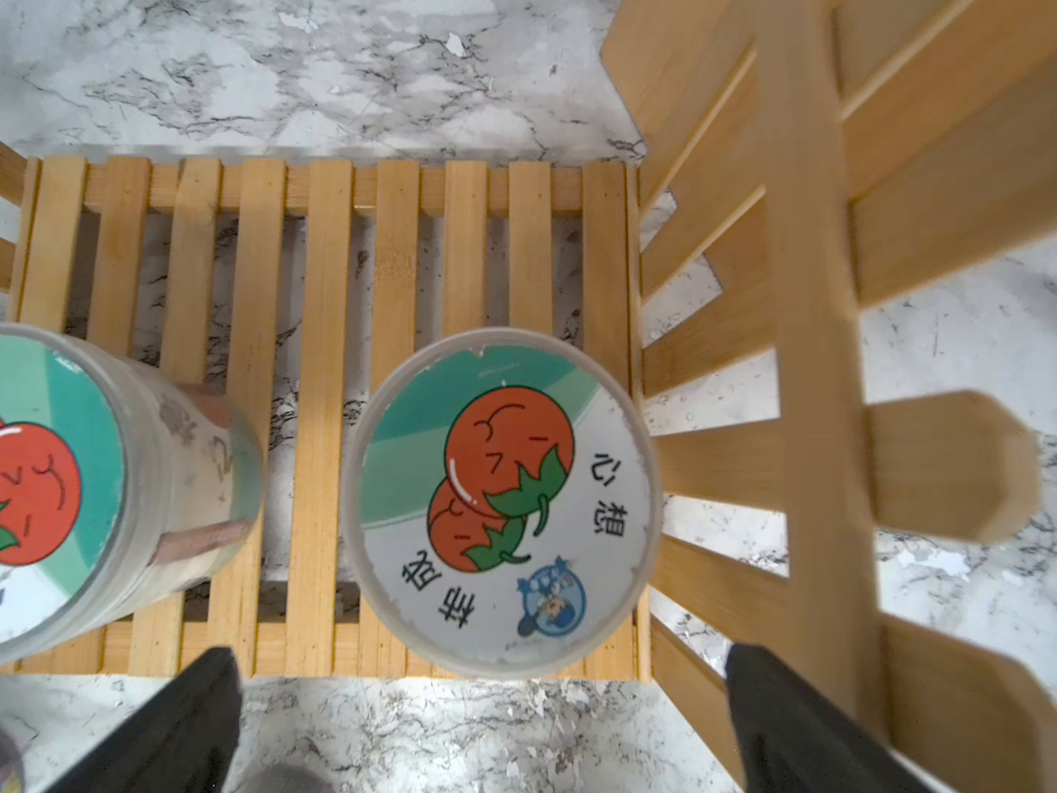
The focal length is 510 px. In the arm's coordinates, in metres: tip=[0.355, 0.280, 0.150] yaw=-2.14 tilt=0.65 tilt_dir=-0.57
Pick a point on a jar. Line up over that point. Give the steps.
Jar: pixel (499, 502)
Spot straight below the gripper: (473, 635)
Error right in the image ~ 0.007 m
Error up in the image ~ 0.030 m
Image right, in the arm's axes = (cos(yaw), sin(yaw)) = (cos(-2.14), sin(-2.14)) = (-0.539, -0.842)
Image up, in the arm's axes = (-sin(yaw), cos(yaw)) = (0.842, -0.539)
Move = error right * image right + error up * image up = 0.007 * (-0.539, -0.842) + 0.030 * (0.842, -0.539) = (0.021, -0.022) m
Target = tip + move = (0.355, 0.280) + (0.021, -0.022) = (0.376, 0.258) m
Distance to move = sqrt(0.021**2 + (-0.022)**2) = 0.030 m
Lined up to begin with (within 0.02 m)? 0.030 >= 0.02, so no
